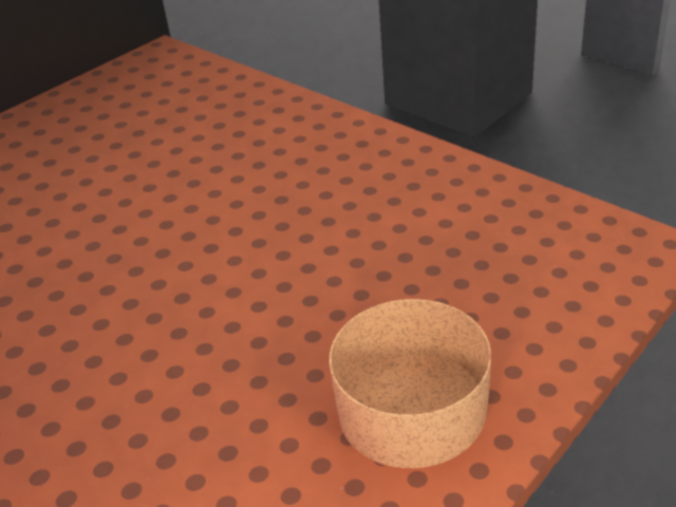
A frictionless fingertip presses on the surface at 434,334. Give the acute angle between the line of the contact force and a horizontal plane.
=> 2 degrees
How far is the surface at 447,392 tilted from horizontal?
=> 0 degrees
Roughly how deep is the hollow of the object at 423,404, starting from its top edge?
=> 8.1 centimetres
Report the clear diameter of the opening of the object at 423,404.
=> 16.2 centimetres
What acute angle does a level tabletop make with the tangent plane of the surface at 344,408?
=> 88 degrees
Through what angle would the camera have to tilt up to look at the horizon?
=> 39 degrees
